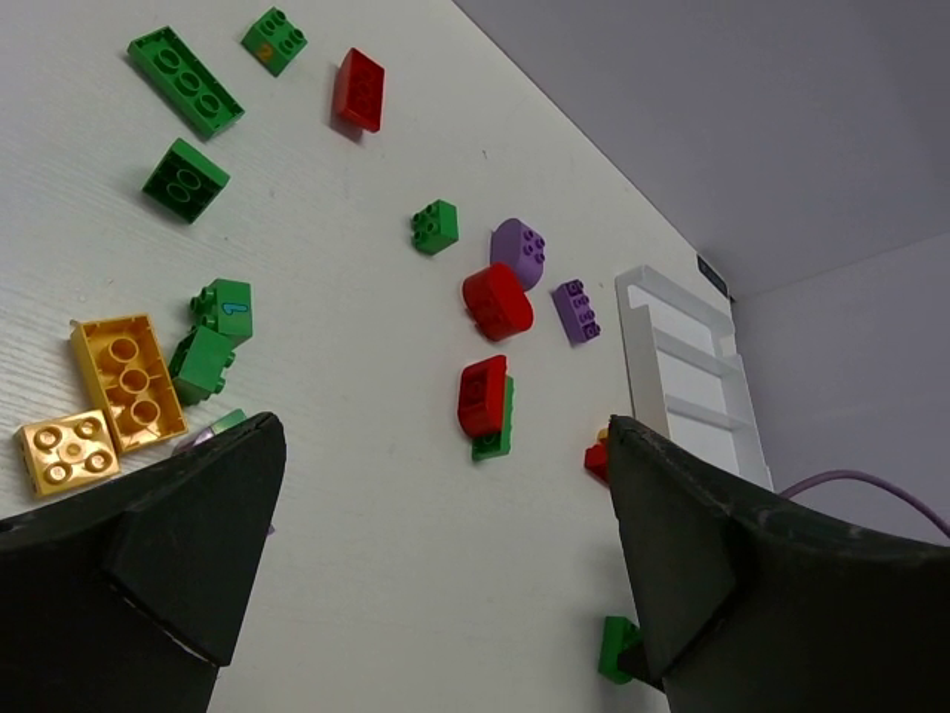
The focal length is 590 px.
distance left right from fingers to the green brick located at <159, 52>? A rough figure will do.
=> Around 18 cm to the left.
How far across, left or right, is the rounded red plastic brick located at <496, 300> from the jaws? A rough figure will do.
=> About 3 cm to the right, I think.
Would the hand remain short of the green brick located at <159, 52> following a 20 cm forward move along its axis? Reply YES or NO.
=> YES
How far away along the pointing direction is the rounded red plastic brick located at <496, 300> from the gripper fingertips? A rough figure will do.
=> Around 26 cm forward.
